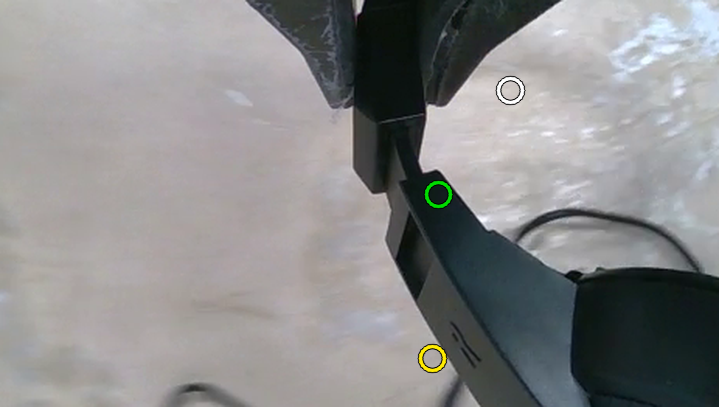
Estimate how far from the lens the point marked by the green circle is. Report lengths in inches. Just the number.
4.5
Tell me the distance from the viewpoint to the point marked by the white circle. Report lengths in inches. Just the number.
11.1
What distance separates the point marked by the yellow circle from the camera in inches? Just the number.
10.6
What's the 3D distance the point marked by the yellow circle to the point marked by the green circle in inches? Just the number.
6.7
